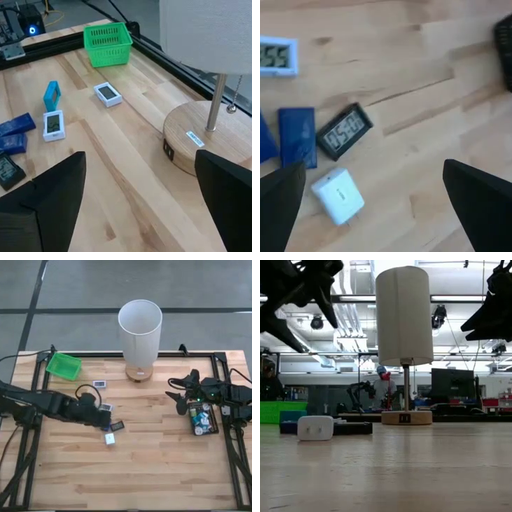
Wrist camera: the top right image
The white block located at (337, 197) within 70 millimeters of the fingers' ends? True or false?

False.

